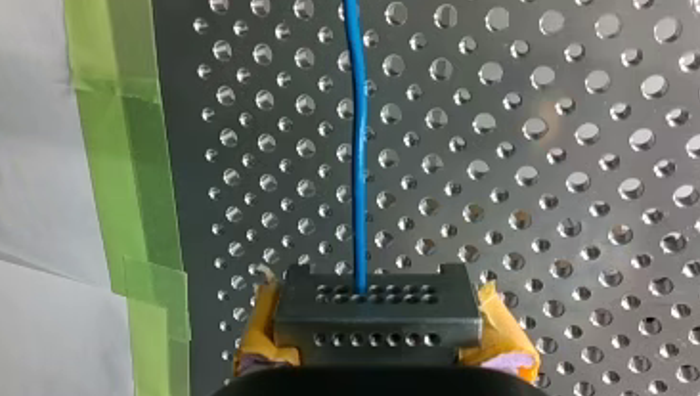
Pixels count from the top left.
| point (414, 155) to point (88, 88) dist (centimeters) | 16.9 |
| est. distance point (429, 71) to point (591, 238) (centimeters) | 9.7 |
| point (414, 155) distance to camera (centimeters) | 25.3 |
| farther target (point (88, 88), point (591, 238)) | point (88, 88) |
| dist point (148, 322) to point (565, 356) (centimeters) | 23.5 |
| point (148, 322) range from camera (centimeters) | 34.4 |
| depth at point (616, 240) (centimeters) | 23.8 |
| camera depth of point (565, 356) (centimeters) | 26.2 |
